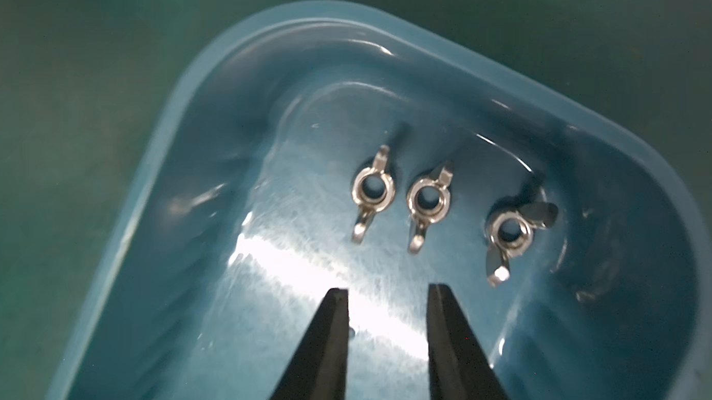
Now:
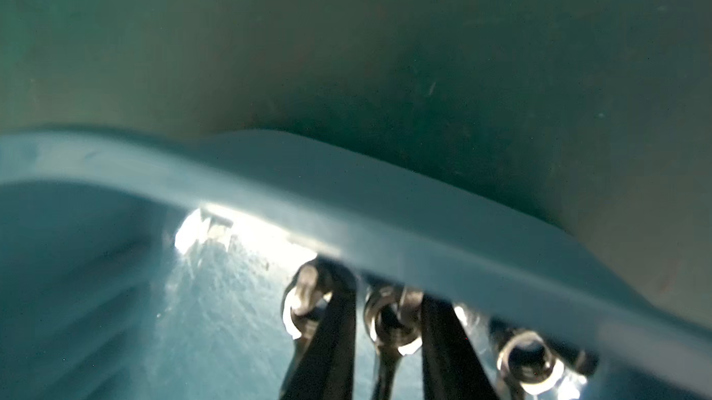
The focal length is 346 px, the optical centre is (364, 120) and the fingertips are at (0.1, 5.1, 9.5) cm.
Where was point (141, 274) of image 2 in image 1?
[256, 150]
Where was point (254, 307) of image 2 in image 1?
[326, 188]
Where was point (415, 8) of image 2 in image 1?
[460, 2]
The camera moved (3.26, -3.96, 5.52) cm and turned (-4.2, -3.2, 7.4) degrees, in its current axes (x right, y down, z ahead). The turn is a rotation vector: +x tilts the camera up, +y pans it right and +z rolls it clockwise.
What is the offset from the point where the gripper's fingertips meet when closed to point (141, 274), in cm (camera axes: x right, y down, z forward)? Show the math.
Same point in image 1: (256, 150)
Lens distortion: small
With the camera's turn undone = (256, 150) rotated by (4.2, 3.2, -7.4) degrees = (280, 136)
Disparity in x = 280 − 141 = 139 px
Pixels from centre = 280 − 364 = -84 px
Depth = (focal length × move right − pixels from centre × move ahead) / disparity = (346 × 3.26 − (-84) × 5.52) / 139 = (1127.96 − (-463.68)) / 139 = 1591.64 / 139 = 11.5 cm
Right of the camera ≈ -7.5 cm
Down from the camera ≈ 4.8 cm
From the fingertips = (right, down, depth) − fingertips = (-7.5, 4.8, 11.5) − (0.1, 5.1, 9.5) = (-7.6, -0.3, 2.0) cm
Between the fingers? no
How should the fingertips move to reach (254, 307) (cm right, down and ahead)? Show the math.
Same point in image 1: (326, 188)
Lens distortion: small
With the camera's turn undone = (326, 188) rotated by (4.2, 3.2, -7.4) degrees = (353, 165)
Disparity in y = 165 − 307 = -142 px
Pixels from centre = 165 − 120 = 45 px
Depth = (focal length × move down − pixels from centre × move ahead) / disparity = (346 × (-3.96) − 45 × 5.52) / (-142) = (-1370.16 − 248.4) / (-142) = -1618.56 / (-142) = 11.4 cm
Right of the camera ≈ -3.6 cm
Down from the camera ≈ 5.8 cm
From the fingertips = (right, down, depth) − fingertips = (-3.6, 5.8, 11.4) − (0.1, 5.1, 9.5) = (-3.7, 0.7, 1.9) cm
Between the fingers? maybe
